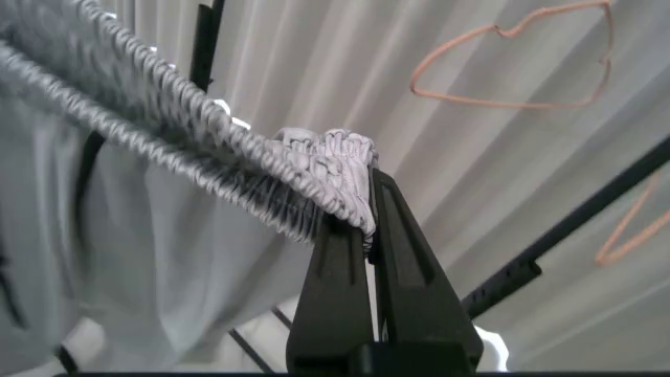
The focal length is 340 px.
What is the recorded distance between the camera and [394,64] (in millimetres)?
1136

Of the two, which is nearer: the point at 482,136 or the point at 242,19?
the point at 482,136

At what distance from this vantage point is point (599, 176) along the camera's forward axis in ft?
3.060

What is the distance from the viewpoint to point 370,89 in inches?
47.60

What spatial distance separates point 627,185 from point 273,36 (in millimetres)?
1284

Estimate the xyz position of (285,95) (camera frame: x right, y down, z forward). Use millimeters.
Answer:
(-207, -399, 1449)

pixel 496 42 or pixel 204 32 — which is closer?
pixel 204 32

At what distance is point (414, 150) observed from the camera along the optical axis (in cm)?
119.5

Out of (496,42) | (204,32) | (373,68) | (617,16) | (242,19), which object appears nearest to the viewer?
(204,32)

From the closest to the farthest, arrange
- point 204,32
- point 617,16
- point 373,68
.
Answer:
point 204,32 → point 617,16 → point 373,68

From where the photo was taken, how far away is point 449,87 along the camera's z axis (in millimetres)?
1065

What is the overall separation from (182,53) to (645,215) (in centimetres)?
190.6

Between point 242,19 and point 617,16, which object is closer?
point 617,16

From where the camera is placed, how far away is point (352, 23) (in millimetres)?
1172

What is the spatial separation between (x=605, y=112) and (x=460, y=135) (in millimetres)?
376

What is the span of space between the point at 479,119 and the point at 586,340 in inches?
31.83

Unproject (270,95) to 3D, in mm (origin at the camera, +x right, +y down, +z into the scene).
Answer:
(-272, -402, 1457)

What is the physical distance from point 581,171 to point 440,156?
1.322ft

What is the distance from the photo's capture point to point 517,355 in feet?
4.082

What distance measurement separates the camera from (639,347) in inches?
40.19

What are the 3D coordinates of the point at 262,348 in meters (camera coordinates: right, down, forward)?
(-0.209, 0.467, 0.983)

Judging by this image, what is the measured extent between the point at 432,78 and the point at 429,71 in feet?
0.104

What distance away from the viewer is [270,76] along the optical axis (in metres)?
1.410
